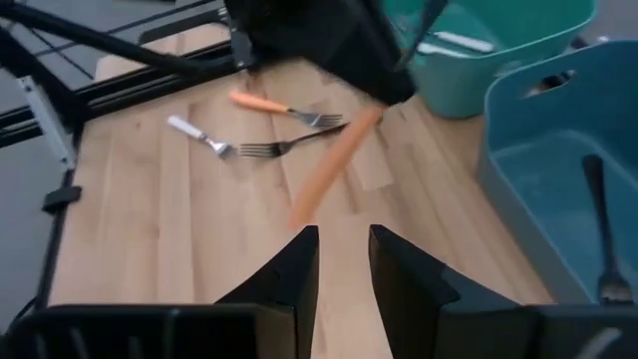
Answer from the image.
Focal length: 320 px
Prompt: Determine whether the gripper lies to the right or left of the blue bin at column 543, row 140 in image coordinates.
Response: left

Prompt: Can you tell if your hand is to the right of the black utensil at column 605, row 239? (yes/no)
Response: no

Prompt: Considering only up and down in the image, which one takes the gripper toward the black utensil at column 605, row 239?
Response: down

